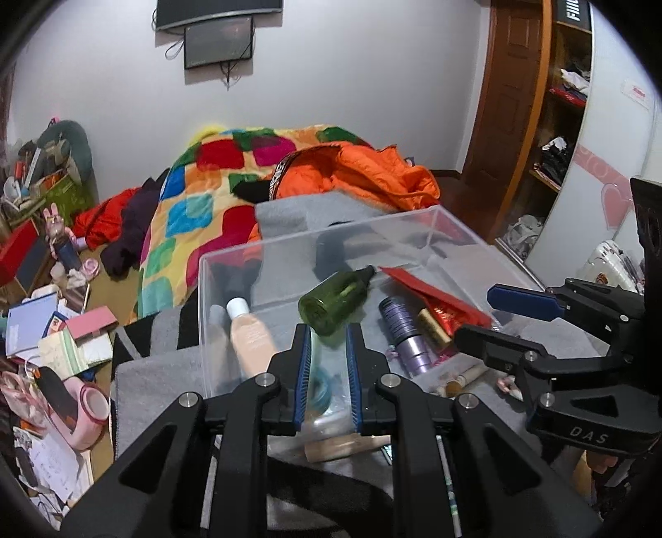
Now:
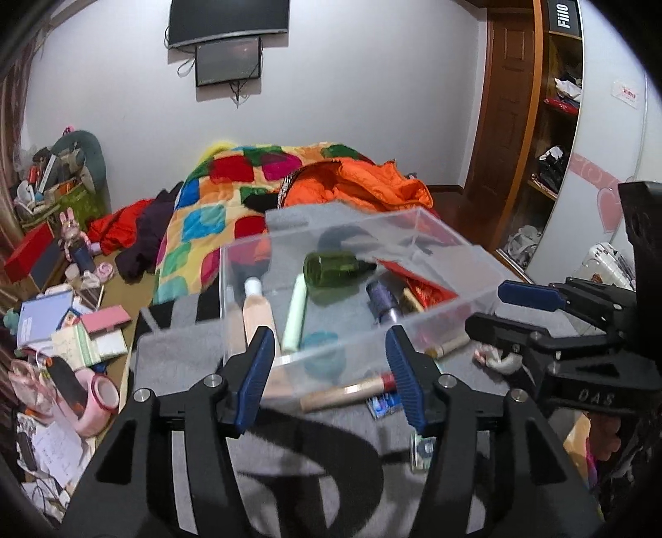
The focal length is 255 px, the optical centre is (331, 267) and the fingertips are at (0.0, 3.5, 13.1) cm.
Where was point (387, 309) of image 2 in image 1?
[405, 336]
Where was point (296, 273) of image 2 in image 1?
[292, 284]
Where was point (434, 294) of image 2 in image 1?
[459, 318]
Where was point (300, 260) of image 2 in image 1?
[296, 268]
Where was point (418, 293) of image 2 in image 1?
[439, 314]
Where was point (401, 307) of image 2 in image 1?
[421, 332]
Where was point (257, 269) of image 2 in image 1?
[247, 273]
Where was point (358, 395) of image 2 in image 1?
[371, 445]
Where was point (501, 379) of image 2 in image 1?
[524, 410]
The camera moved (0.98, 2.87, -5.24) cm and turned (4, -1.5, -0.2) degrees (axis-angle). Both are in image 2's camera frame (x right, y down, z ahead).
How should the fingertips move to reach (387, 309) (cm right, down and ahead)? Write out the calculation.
In image 1: (405, 336)
Lens distortion: small
Without the rotation = (405, 336) rotated by (-4, 1.5, 0.2) degrees = (414, 356)
Disparity in y = 356 − 309 = 47 px
Pixels from centre = 356 − 267 = 89 px
Depth = (focal length × move down − pixels from centre × move ahead) / disparity = (255 × 2.87 − 89 × (-5.24)) / 47 = (731.85 − (-466.36)) / 47 = 1198.21 / 47 = 25.5 cm
Right of the camera = (x − centre x) × depth / focal length = (387 − 331) × 25.5 / 255 = 5.6 cm
Down from the camera = (y − centre y) × depth / focal length = (309 − 267) × 25.5 / 255 = 4.2 cm
From the fingertips = (right, down, depth) − fingertips = (5.6, 4.2, 25.5) − (0.0, 3.5, 13.1) = (5.6, 0.7, 12.4) cm
Is that point where the fingertips would close? no
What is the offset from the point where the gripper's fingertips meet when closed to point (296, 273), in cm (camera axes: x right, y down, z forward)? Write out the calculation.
In image 1: (292, 284)
Lens distortion: small
Without the rotation = (292, 284) rotated by (-4, 1.5, 0.2) degrees = (298, 302)
Disparity in y = 302 − 273 = 29 px
Pixels from centre = 302 − 267 = 35 px
Depth = (focal length × move down − pixels from centre × move ahead) / disparity = (255 × 2.87 − 35 × (-5.24)) / 29 = (731.85 − (-183.4)) / 29 = 915.25 / 29 = 31.6 cm
Right of the camera = (x − centre x) × depth / focal length = (296 − 331) × 31.6 / 255 = -4.3 cm
Down from the camera = (y − centre y) × depth / focal length = (273 − 267) × 31.6 / 255 = 0.7 cm
From the fingertips = (right, down, depth) − fingertips = (-4.3, 0.7, 31.6) − (0.0, 3.5, 13.1) = (-4.3, -2.8, 18.5) cm
Is that point where the fingertips would close? no
